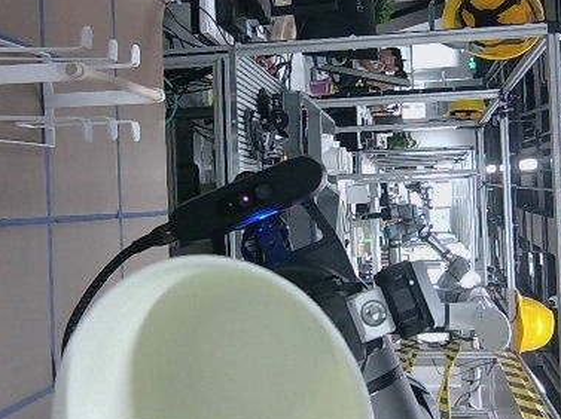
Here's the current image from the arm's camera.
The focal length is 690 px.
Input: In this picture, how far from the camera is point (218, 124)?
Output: In camera coordinates, point (218, 124) has a depth of 2052 millimetres.
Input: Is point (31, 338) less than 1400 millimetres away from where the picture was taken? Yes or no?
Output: yes
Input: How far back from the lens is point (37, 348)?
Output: Seen from the camera, point (37, 348) lies at a depth of 966 millimetres.
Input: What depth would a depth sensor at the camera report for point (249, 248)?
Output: Point (249, 248) appears at a camera distance of 368 millimetres.
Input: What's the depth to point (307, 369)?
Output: Measured from the camera, point (307, 369) is 213 millimetres away.
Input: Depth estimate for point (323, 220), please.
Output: Seen from the camera, point (323, 220) lies at a depth of 355 millimetres.
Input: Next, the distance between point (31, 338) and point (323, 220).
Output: The segment joining point (31, 338) and point (323, 220) has a length of 714 millimetres.
